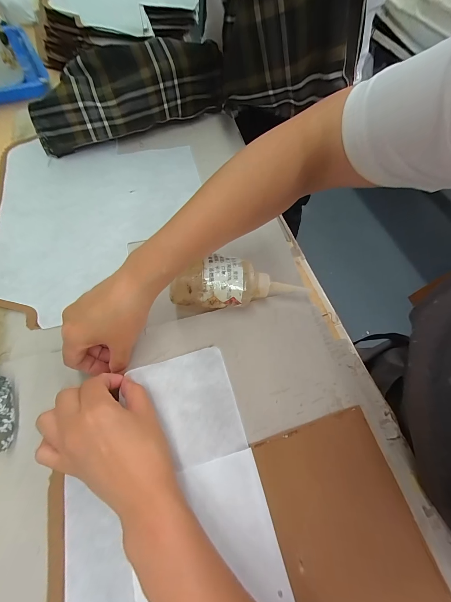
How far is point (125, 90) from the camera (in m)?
0.393
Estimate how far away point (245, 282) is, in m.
0.275
